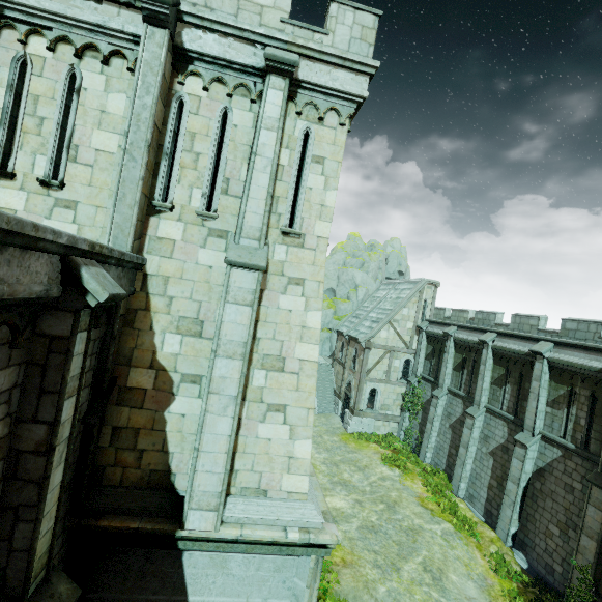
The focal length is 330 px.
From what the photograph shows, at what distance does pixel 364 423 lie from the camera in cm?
2697

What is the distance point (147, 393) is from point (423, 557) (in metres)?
13.9

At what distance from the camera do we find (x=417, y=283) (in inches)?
1120

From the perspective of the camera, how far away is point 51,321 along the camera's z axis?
423 centimetres

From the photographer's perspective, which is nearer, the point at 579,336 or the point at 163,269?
the point at 163,269

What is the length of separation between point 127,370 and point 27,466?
9.43 ft

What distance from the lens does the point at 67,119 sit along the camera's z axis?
278 inches

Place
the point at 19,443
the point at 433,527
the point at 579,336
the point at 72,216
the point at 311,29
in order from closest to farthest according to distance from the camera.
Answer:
the point at 19,443 < the point at 72,216 < the point at 311,29 < the point at 433,527 < the point at 579,336

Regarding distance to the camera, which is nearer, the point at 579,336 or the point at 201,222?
the point at 201,222

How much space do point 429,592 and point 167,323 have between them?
1365 cm

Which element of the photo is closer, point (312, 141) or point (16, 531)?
point (16, 531)

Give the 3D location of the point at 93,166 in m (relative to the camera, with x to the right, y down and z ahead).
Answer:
(-4.45, -2.90, 6.98)

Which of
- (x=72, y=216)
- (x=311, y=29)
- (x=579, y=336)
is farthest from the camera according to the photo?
(x=579, y=336)

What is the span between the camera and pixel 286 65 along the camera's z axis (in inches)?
278

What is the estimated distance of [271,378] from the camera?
296 inches

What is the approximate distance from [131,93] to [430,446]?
25.4m

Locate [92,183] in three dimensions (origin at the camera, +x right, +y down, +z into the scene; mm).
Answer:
(-4472, -2521, 6989)

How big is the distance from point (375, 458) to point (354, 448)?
1.84 meters

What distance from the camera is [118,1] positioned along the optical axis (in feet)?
21.8

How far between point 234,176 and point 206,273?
7.51 ft

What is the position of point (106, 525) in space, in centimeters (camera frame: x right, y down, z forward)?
(-372, 427, 636)

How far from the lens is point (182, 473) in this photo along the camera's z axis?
23.3 ft

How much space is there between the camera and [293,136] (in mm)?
7657
